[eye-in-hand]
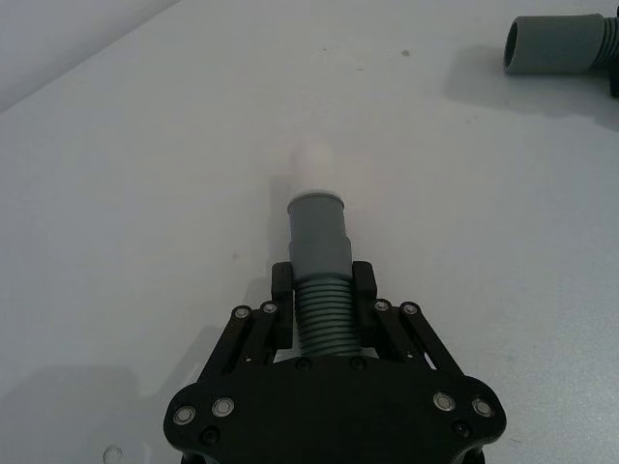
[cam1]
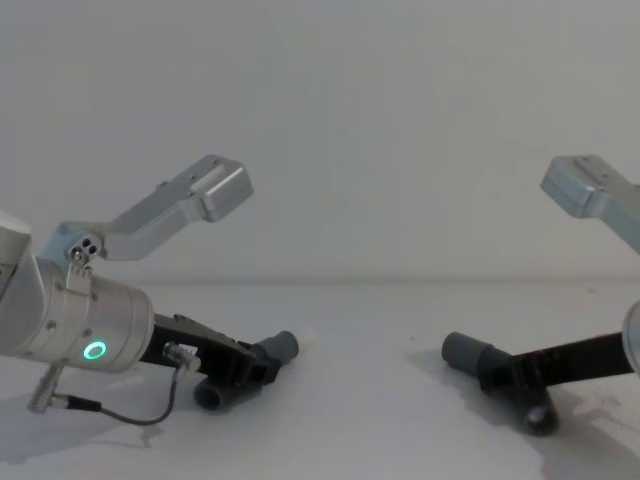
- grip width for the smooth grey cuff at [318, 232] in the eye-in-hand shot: 0.9 inches
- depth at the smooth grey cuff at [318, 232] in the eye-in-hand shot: 6.4 inches
